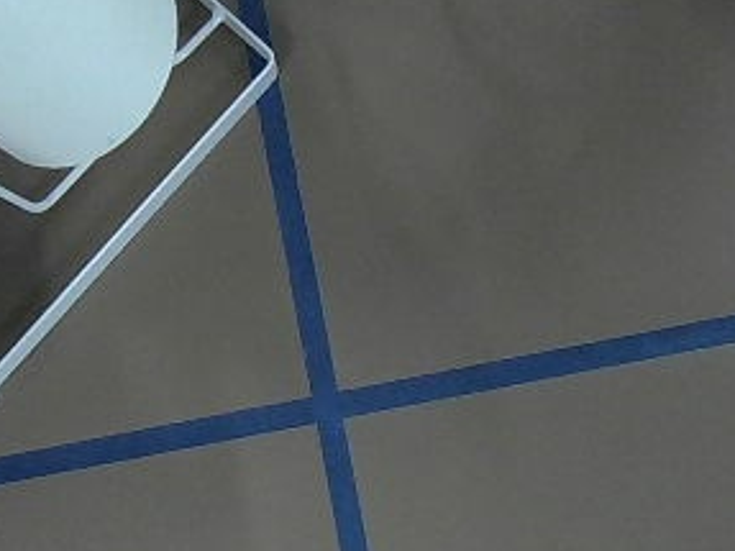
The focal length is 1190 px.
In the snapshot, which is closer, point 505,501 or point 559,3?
point 505,501

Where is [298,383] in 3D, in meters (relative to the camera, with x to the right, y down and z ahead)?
(-0.025, 0.039, 0.430)

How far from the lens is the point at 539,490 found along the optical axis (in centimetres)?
42.0

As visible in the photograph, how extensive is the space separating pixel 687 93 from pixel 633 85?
0.065 feet

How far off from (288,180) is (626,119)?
0.126 m

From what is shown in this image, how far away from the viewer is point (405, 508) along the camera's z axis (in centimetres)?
42.1

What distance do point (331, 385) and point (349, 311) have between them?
28mm

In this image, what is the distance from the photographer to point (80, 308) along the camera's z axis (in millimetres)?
437

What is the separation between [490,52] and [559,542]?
181mm

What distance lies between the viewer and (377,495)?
422 millimetres

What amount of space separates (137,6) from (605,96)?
0.184 metres

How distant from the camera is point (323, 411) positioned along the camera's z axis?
1.404 feet

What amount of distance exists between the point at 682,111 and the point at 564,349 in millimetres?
98

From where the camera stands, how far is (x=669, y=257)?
434 millimetres

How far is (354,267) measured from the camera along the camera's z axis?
1.433ft

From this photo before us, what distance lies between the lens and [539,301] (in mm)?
433

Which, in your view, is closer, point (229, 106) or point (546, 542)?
point (546, 542)

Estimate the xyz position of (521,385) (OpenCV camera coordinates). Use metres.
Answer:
(0.055, 0.040, 0.427)

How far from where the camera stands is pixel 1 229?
0.443 meters

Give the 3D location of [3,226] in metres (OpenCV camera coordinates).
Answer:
(-0.135, -0.018, 0.443)
